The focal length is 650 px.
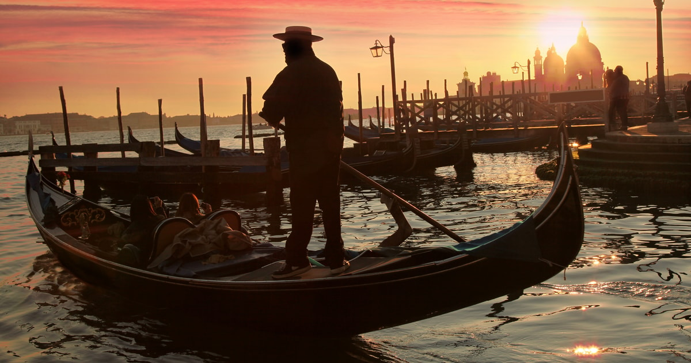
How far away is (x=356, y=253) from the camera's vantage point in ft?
16.0

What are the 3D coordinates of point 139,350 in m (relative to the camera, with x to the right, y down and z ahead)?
(-1.45, 1.19, 4.55)

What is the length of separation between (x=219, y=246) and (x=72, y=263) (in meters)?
2.23

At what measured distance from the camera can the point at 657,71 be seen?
10.6 metres

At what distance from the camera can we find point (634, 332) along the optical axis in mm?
4094

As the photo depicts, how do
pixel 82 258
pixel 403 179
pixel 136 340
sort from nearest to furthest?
pixel 136 340 < pixel 82 258 < pixel 403 179

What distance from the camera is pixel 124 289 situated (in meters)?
5.43

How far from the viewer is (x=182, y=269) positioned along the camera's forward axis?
15.8 feet

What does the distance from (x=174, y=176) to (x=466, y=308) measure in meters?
8.81

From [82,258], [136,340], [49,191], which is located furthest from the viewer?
[49,191]

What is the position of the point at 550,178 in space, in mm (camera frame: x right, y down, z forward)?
(4377, -68, 13836)

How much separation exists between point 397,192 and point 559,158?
31.6 feet

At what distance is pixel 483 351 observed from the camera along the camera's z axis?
4020 mm

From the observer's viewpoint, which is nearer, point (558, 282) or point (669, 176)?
point (558, 282)

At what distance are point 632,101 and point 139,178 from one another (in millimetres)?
21194

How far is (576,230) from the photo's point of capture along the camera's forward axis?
13.1ft

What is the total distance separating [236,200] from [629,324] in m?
10.5

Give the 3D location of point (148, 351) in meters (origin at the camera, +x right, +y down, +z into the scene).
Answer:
(-1.37, 1.19, 4.51)

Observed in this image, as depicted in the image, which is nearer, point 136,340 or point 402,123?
point 136,340

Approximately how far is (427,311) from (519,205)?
6.87m

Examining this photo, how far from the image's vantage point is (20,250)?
28.1 ft

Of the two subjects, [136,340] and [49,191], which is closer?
[136,340]

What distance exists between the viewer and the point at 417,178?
53.9ft
